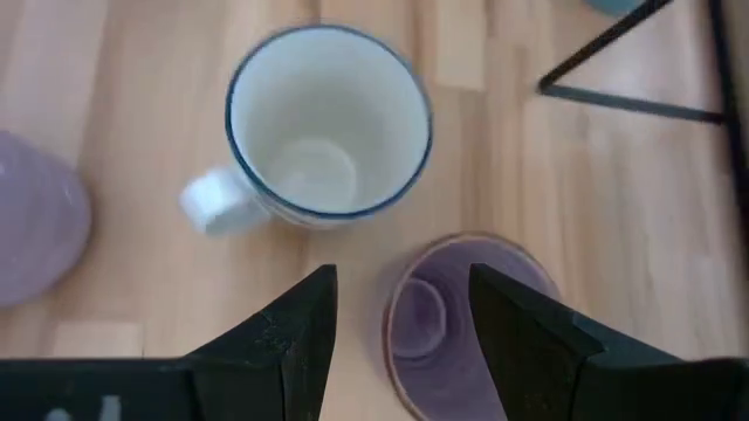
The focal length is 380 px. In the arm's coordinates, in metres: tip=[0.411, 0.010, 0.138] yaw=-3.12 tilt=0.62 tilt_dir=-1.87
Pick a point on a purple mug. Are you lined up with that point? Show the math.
Purple mug: at (45, 211)
Going straight down, the gripper lands at: (338, 290)
Error right in the image ~ -0.143 m
Error up in the image ~ 0.033 m
Image right, in the arm's axes = (cos(yaw), sin(yaw)) = (cos(-3.12), sin(-3.12)) = (-1.000, -0.022)
Image up, in the arm's axes = (-sin(yaw), cos(yaw)) = (0.022, -1.000)
Move = error right * image right + error up * image up = -0.143 * (-1.000, -0.022) + 0.033 * (0.022, -1.000) = (0.144, -0.030) m
Target = tip + move = (0.411, 0.010) + (0.144, -0.030) = (0.555, -0.020) m
Length of the move = sqrt(0.144**2 + (-0.030)**2) = 0.147 m
Lined up (within 0.02 m)? 0.147 >= 0.02, so no
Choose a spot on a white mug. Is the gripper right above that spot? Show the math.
White mug: at (323, 71)
Going straight down, the gripper lands at: (338, 290)
Error right in the image ~ -0.022 m
Error up in the image ~ 0.101 m
Image right, in the arm's axes = (cos(yaw), sin(yaw)) = (cos(-3.12), sin(-3.12)) = (-1.000, -0.022)
Image up, in the arm's axes = (-sin(yaw), cos(yaw)) = (0.022, -1.000)
Move = error right * image right + error up * image up = -0.022 * (-1.000, -0.022) + 0.101 * (0.022, -1.000) = (0.024, -0.101) m
Target = tip + move = (0.411, 0.010) + (0.024, -0.101) = (0.435, -0.091) m
Length of the move = sqrt(0.024**2 + (-0.101)**2) = 0.104 m
Lined up (within 0.02 m)? 0.104 >= 0.02, so no
